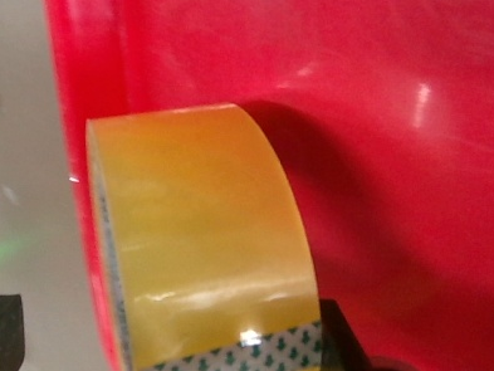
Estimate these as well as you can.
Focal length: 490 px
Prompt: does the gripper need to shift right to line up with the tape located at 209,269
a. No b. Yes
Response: b.

